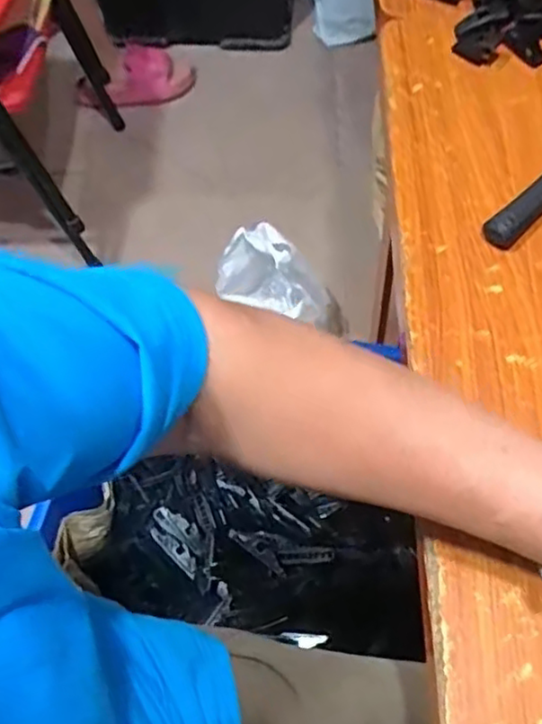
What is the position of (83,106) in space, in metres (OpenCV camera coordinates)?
(-0.370, -0.481, 1.508)

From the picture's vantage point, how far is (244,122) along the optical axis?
1.554m

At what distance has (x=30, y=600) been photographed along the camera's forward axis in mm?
241

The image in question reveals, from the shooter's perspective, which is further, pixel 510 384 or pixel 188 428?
pixel 510 384

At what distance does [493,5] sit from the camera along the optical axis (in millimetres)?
622

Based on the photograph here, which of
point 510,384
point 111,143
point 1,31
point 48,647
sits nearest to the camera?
point 48,647

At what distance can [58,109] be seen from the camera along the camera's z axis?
57.35 inches

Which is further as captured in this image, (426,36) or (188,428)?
(426,36)

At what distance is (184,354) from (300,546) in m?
0.545

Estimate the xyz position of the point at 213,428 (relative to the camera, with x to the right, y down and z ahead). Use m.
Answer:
(-0.027, 0.034, 0.323)

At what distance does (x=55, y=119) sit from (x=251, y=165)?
1.252ft

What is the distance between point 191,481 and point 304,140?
90.6 cm

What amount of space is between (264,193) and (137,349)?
1.262m

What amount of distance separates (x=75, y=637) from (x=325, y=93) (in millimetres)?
1439

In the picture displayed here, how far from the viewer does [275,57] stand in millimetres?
1631

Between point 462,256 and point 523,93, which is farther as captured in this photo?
point 523,93

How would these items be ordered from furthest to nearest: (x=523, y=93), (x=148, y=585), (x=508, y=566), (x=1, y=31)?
(x=1, y=31) > (x=148, y=585) > (x=523, y=93) > (x=508, y=566)

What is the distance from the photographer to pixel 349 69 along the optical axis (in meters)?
1.501

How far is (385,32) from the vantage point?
0.639 metres

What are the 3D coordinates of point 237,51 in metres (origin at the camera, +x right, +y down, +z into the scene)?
(-0.066, -0.642, 1.653)

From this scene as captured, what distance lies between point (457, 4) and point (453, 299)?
11.73 inches

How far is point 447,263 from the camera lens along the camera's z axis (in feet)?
1.607

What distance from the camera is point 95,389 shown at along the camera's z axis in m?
0.258
